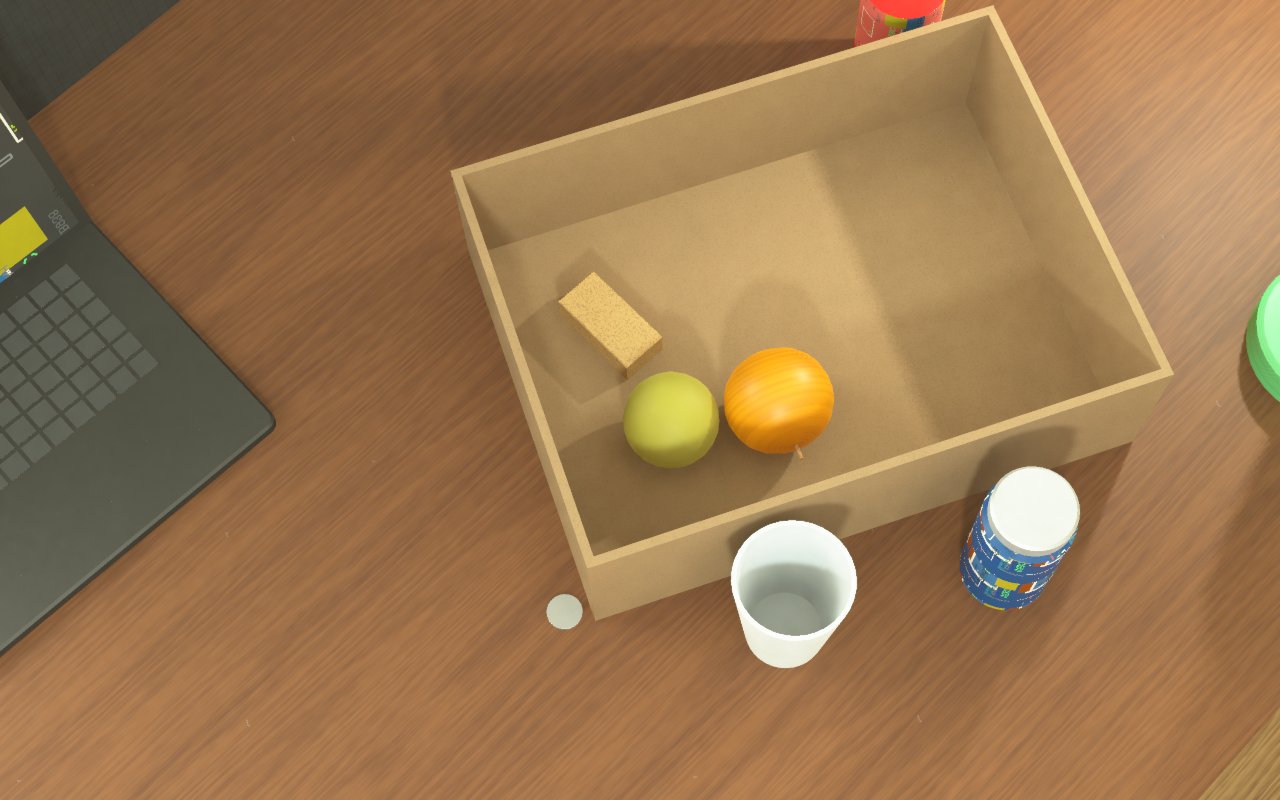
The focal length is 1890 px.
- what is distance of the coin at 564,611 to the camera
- approximately 1.29 m
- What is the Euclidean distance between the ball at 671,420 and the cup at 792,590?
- approximately 0.14 m
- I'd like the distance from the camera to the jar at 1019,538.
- approximately 1.17 m
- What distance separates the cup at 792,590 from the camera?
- approximately 1.29 m
